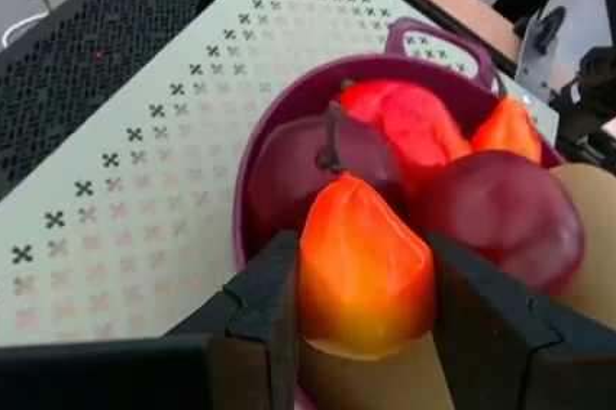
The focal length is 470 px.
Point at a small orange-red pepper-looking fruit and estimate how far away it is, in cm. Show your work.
Pixel: (367, 287)
Opposite edges: (367, 184), (367, 360)
Size in pixels = 360 - 184 = 176 px
Real size: about 3.5 cm
Distance = focal length * real size / size in pixels = 470 * 3.5 / 176 = 9.3 cm
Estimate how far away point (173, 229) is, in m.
0.187
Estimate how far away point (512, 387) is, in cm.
6.4
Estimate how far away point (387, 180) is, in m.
0.126
